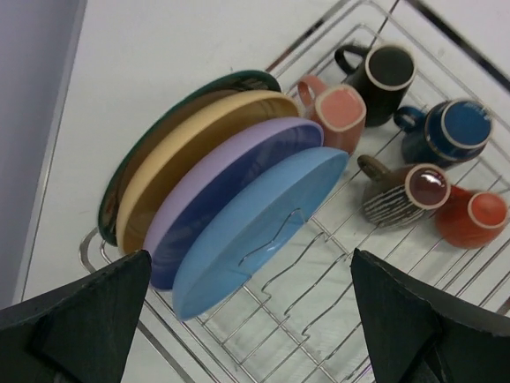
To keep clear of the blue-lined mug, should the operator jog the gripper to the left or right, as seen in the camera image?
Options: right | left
left
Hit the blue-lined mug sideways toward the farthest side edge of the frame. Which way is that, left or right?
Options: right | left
left
